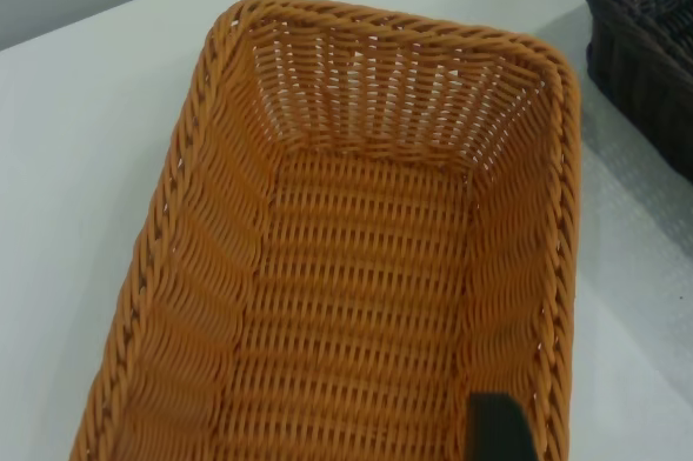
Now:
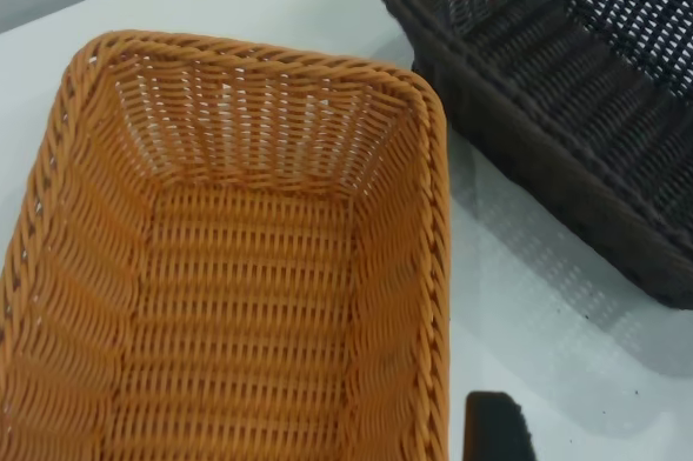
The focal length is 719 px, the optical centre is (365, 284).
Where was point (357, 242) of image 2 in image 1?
[474, 216]
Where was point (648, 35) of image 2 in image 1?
out of view
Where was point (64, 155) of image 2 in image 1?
[205, 115]
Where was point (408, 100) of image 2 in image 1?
[542, 73]
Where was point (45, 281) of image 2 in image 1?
[183, 234]
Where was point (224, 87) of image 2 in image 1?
[355, 55]
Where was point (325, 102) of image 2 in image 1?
[454, 73]
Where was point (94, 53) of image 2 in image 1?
[236, 17]
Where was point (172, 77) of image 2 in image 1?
[306, 43]
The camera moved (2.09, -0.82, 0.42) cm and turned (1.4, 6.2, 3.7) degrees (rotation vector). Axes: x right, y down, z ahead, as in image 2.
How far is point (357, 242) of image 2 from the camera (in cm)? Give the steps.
In image 1: (474, 216)
Lens distortion: small
With the camera's turn undone = (474, 216) rotated by (-1.4, -6.2, -3.7) degrees = (391, 230)
Shift in x = 391 − 357 = 34 px
Pixels from centre = 391 − 365 = 26 px
Depth = (focal length × move right − pixels from centre × move ahead) ÷ shift = (719 × 2.09 − 26 × 0.42) ÷ 34 = (1502.71 − 10.92) ÷ 34 = 1491.79 ÷ 34 = 43.9 cm
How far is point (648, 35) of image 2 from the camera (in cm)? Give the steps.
In image 1: out of view, so can't triangulate
Depth ≈ 55.1 cm
